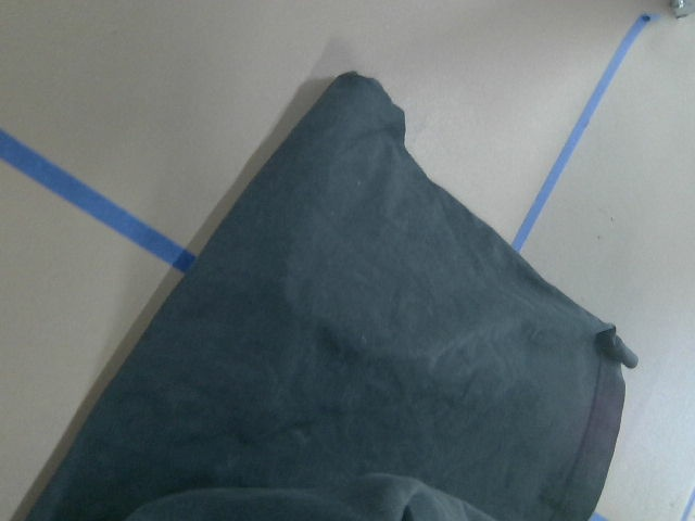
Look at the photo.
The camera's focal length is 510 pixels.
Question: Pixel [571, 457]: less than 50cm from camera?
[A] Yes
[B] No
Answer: A

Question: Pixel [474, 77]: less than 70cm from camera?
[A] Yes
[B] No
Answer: A

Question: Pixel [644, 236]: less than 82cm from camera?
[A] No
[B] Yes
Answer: B

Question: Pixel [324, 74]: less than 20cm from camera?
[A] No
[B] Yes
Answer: A

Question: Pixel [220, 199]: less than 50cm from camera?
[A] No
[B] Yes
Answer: B

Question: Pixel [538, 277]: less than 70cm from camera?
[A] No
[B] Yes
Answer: B

